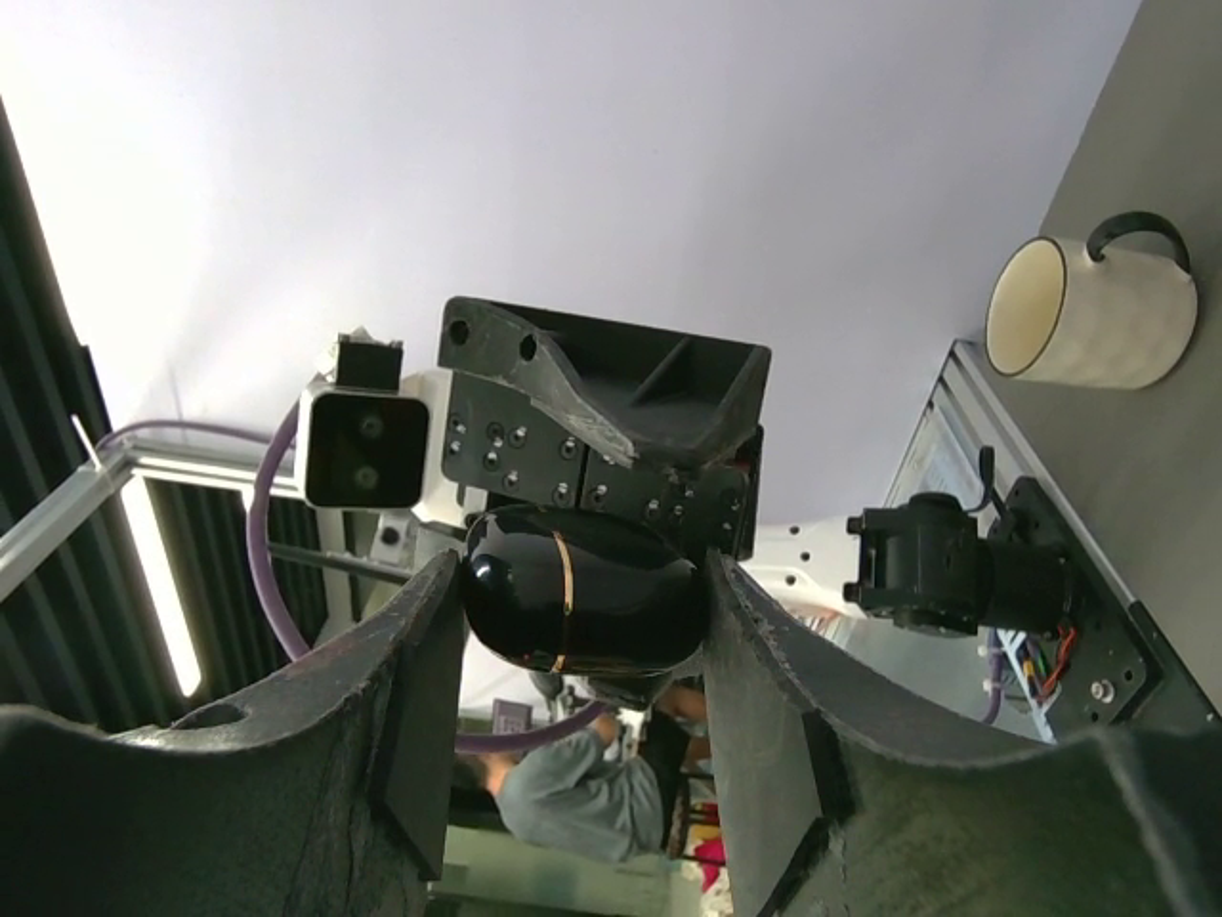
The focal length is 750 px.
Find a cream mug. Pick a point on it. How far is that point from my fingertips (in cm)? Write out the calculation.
Where the fingertips would meet: pixel (592, 566), depth ≈ 14.9 cm
Cream mug: pixel (1093, 316), depth ≈ 43.1 cm
Forward = object depth − fingertip depth = 43.1 − 14.9 = 28.2 cm
Right of the fingertips ≈ 28.5 cm
Down from the fingertips ≈ -10.7 cm
Total distance = √(forward² + right² + down²) = √(28.2² + 28.5² + (-10.7)²) = 41.5 cm
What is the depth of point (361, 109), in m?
0.652
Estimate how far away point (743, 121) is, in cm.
64.0
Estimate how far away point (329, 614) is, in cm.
443.2
